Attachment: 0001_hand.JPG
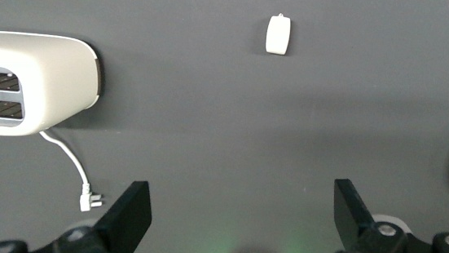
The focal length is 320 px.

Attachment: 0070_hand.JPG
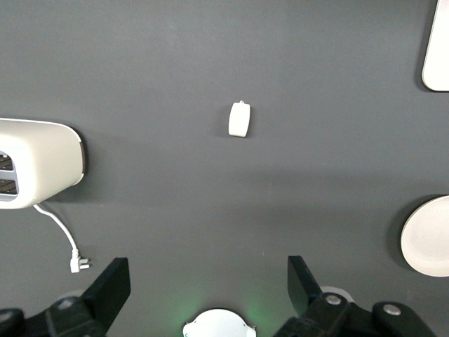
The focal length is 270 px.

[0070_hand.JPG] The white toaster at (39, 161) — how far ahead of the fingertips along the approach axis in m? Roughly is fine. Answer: 0.29 m.
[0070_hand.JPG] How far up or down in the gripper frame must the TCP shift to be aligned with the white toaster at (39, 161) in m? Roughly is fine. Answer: 0.05 m up.
